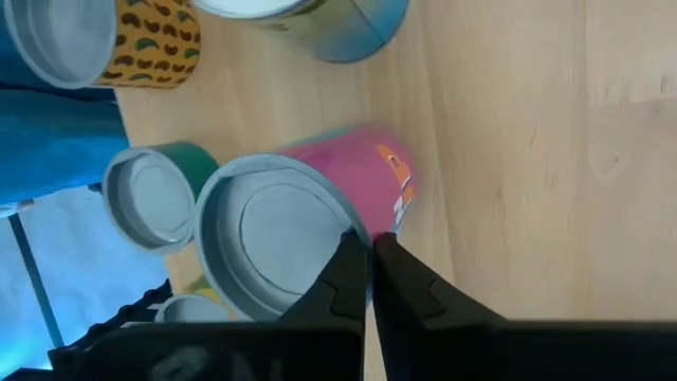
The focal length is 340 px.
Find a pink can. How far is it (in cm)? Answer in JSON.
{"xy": [282, 199], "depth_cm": 11.2}
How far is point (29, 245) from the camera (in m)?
1.48
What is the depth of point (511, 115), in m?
0.20
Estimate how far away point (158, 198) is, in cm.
20.4
